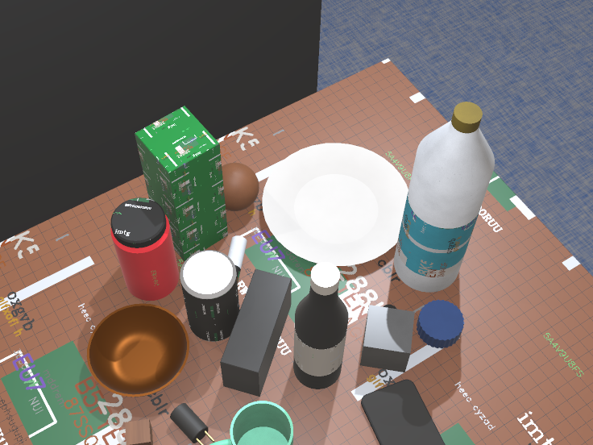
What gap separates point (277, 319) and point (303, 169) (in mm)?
277

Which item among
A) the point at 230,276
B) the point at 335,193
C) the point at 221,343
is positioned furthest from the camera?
the point at 335,193

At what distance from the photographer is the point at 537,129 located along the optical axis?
224.1cm

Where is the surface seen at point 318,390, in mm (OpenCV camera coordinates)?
(27, 206, 1072)

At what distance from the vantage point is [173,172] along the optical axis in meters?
1.00

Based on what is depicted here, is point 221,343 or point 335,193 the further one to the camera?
point 335,193

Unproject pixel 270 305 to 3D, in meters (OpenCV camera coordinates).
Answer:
(-0.032, 0.101, 1.053)

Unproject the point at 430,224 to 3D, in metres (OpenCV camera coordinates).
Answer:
(0.157, 0.002, 1.021)

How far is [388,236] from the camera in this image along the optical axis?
117.8 cm

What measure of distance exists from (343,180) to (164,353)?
35.5 cm

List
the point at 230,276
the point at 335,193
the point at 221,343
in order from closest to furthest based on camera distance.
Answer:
the point at 230,276 → the point at 221,343 → the point at 335,193

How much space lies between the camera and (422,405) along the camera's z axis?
105.5cm

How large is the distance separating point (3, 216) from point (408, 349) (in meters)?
0.77

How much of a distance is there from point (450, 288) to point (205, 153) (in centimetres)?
37.8

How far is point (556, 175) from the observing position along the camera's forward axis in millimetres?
2162

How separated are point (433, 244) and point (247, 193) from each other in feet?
0.88

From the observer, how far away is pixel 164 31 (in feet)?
4.45

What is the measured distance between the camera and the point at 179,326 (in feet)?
3.56

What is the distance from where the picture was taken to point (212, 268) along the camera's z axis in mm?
1024

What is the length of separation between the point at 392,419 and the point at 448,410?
72 millimetres

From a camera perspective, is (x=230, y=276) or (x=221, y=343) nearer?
(x=230, y=276)

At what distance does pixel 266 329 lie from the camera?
1.03m
